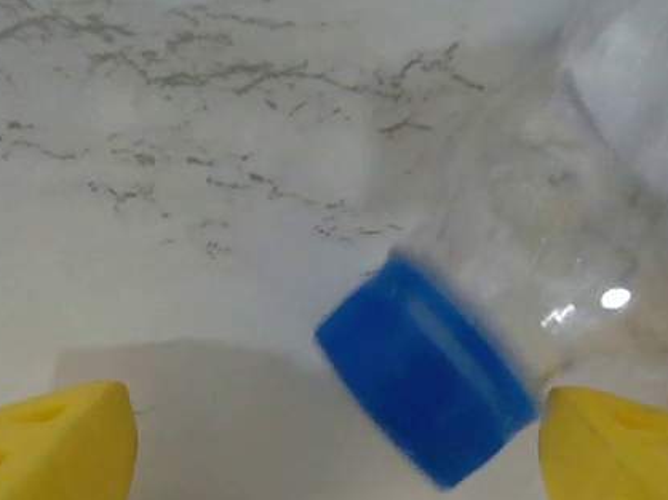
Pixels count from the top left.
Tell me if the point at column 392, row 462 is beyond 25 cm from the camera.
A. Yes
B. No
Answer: B
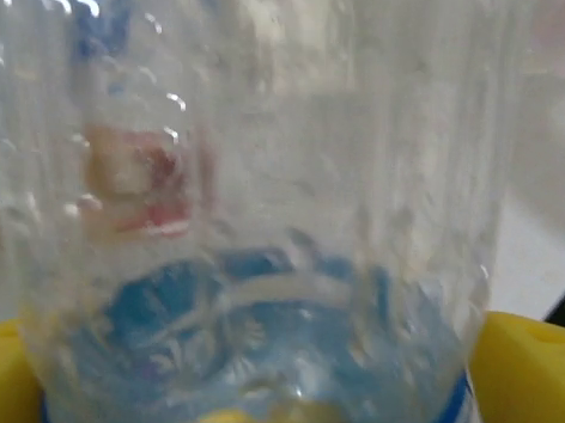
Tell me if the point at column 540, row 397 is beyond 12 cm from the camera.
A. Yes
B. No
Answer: B
